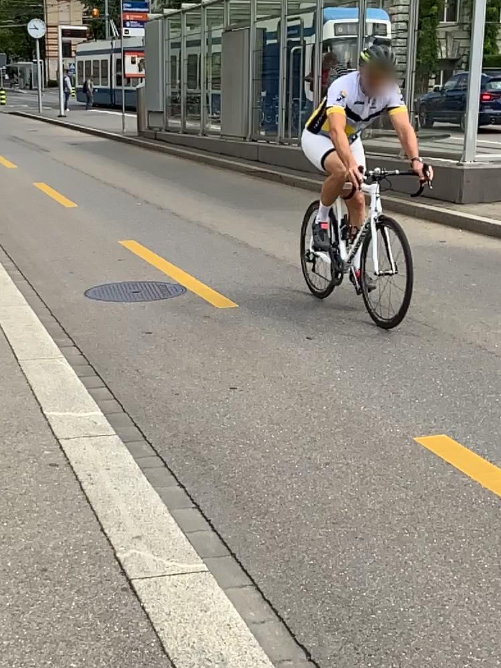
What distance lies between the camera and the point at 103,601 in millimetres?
2932

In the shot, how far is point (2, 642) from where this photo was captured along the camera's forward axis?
2675 millimetres

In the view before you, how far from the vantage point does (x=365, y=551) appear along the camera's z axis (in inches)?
138

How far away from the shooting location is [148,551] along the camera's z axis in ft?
10.7

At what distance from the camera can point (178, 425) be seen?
472 cm

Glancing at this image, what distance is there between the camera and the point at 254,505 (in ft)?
12.8

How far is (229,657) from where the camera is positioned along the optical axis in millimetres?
2690

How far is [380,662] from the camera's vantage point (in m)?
2.85
